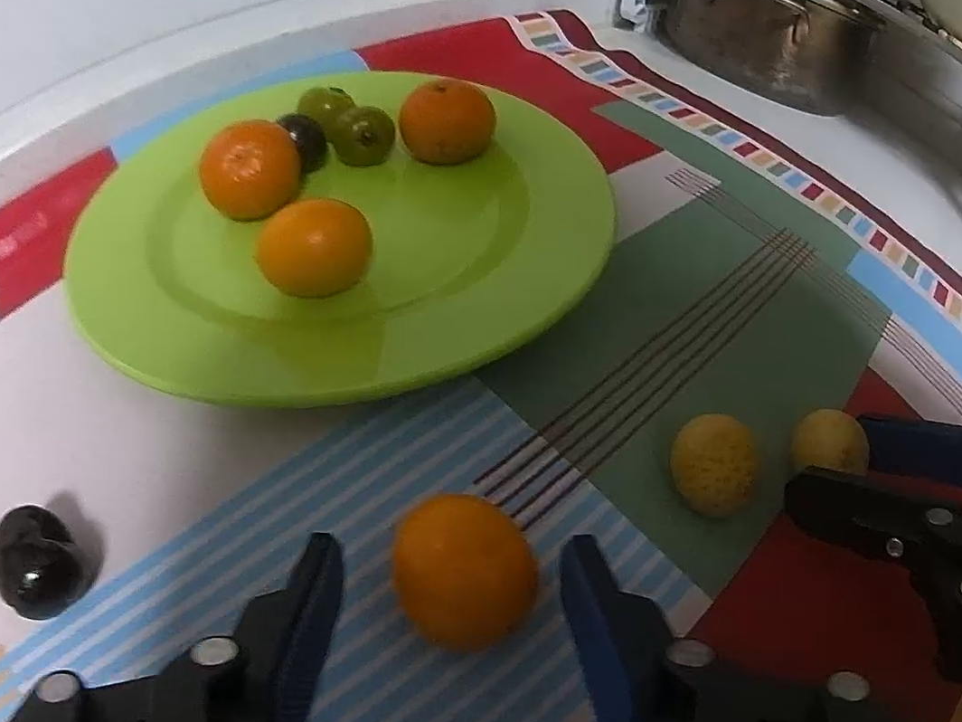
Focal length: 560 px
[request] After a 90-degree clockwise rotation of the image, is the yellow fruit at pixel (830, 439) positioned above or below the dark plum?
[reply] below
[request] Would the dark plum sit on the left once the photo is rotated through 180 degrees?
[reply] no
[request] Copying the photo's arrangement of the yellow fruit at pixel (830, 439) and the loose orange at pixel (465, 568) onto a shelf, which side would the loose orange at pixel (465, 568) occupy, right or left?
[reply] left
